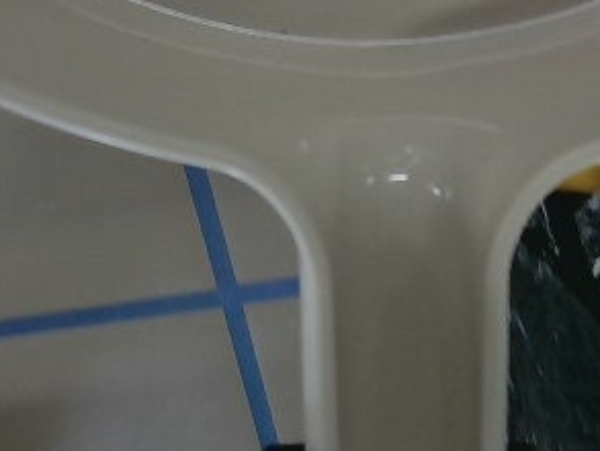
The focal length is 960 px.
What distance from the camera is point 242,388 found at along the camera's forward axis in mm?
459

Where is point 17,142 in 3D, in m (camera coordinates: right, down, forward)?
(-0.122, -0.036, 0.422)

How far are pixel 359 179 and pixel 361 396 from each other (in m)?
0.03

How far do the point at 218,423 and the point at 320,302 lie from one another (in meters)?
0.34

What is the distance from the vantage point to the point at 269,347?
1.474 feet

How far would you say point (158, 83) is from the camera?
163 millimetres

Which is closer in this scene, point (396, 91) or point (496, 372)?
point (496, 372)

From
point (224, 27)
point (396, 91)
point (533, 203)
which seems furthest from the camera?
point (224, 27)

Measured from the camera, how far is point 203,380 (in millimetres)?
460

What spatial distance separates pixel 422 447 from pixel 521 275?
10.25 inches

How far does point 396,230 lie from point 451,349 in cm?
2.0

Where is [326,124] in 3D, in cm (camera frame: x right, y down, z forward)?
(0.4, -1.6, 15.3)

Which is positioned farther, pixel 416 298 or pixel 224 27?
pixel 224 27

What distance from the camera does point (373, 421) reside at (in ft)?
0.47

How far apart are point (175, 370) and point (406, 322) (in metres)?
0.33

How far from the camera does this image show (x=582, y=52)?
172 mm

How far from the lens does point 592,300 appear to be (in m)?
0.39

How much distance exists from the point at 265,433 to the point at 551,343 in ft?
0.49

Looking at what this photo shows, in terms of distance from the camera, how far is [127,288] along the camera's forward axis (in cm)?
44.3

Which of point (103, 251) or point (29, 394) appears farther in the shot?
point (29, 394)

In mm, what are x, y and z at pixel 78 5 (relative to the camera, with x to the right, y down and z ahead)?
(-41, -41, 180)

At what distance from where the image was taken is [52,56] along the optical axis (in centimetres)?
15.8

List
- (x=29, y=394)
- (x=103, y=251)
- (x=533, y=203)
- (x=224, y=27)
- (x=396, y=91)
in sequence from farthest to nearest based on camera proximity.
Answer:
1. (x=29, y=394)
2. (x=103, y=251)
3. (x=224, y=27)
4. (x=396, y=91)
5. (x=533, y=203)
